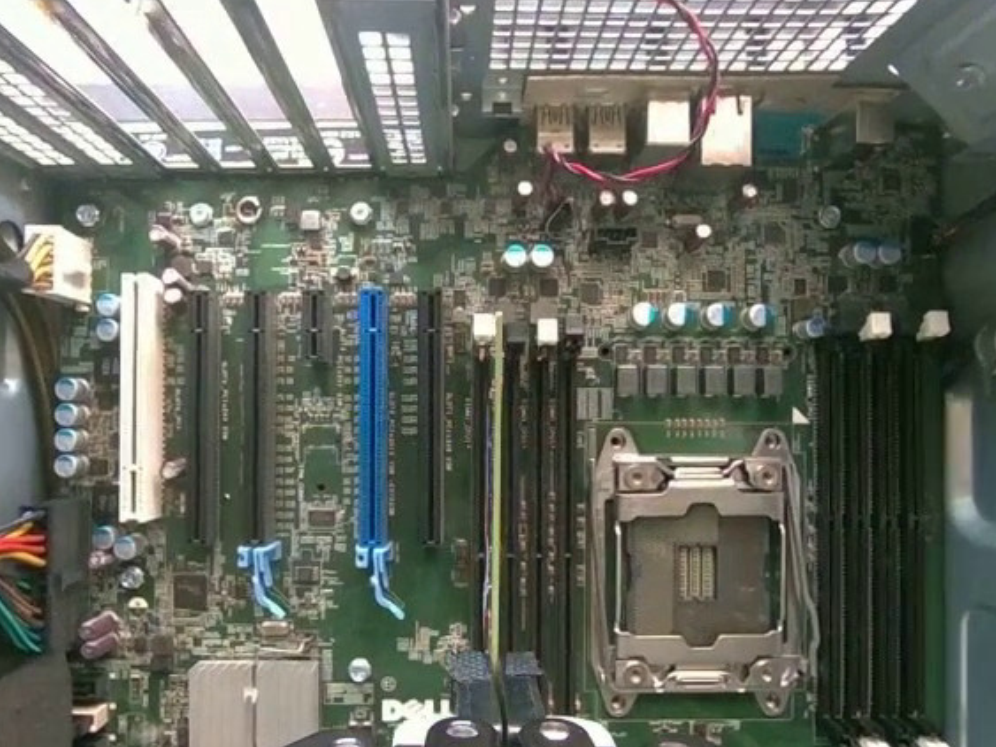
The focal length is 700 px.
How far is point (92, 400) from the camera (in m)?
0.25
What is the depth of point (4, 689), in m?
0.20
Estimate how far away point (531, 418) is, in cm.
25.2
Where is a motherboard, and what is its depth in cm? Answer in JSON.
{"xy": [513, 406], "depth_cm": 25.2}
